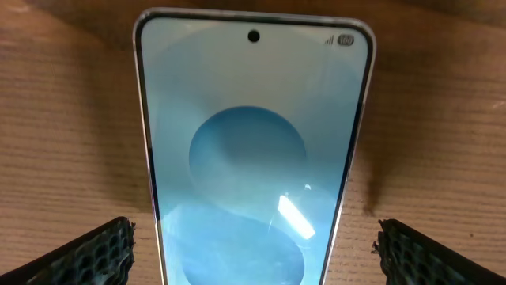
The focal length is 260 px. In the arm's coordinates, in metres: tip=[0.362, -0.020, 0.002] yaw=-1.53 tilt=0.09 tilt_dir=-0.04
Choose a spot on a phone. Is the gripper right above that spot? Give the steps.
Phone: pixel (253, 134)
Spot straight below the gripper: (252, 226)
Error right in the picture ≈ 0.001 m
Error up in the picture ≈ 0.037 m
Picture right, in the arm's axes = (cos(yaw), sin(yaw)) = (cos(-1.53), sin(-1.53)) = (0.041, -0.999)
Picture up, in the arm's axes = (-sin(yaw), cos(yaw)) = (0.999, 0.041)
Move = error right × picture right + error up × picture up = 0.001 × (0.041, -0.999) + 0.037 × (0.999, 0.041) = (0.037, 0.001) m
Target = tip + move = (0.362, -0.020) + (0.037, 0.001) = (0.399, -0.019) m
Length of the move = √(0.037² + 0.001²) = 0.037 m
Lined up (within 0.02 m)? 0.037 ≥ 0.02, so no
